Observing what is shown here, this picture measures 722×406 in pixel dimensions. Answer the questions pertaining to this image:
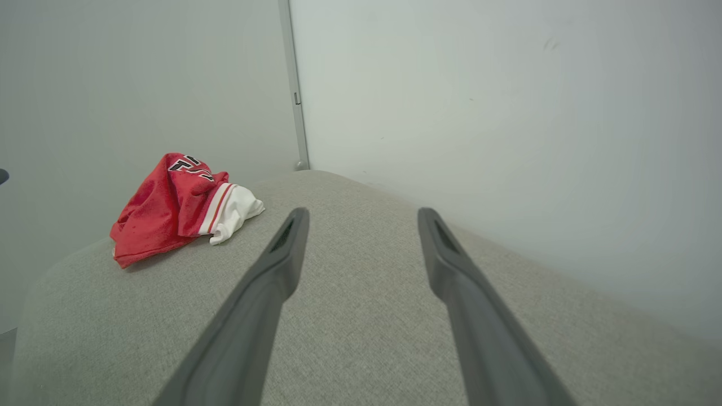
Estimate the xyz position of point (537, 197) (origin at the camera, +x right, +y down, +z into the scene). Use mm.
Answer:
(304, -3, 464)

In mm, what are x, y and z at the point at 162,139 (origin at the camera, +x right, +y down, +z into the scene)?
(-479, -145, 655)

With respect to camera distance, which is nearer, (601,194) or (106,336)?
(106,336)

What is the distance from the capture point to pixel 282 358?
0.23 meters

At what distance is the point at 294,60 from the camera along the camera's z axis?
0.82m

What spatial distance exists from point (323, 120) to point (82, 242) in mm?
670

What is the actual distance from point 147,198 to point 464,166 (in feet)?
1.73

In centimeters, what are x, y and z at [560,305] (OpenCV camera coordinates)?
(21.6, 11.4, 28.6)

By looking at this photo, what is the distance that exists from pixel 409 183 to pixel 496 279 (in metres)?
0.37

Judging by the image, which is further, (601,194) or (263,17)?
(263,17)

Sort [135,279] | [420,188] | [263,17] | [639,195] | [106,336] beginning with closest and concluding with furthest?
[106,336]
[135,279]
[639,195]
[420,188]
[263,17]

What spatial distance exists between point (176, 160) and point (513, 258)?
48.8cm

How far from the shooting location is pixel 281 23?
75.8cm

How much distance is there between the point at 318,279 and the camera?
1.013 ft

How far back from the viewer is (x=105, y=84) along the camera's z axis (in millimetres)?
551

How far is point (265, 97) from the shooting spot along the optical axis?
0.80 m

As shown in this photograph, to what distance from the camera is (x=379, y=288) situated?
297 millimetres

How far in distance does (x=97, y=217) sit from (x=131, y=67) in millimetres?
351

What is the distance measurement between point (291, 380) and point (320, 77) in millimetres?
748

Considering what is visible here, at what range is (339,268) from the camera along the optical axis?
12.75 inches

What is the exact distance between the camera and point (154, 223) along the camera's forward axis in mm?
346

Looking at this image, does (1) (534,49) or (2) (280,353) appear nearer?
(2) (280,353)

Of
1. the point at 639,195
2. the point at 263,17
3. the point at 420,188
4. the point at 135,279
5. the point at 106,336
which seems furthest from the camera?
the point at 263,17
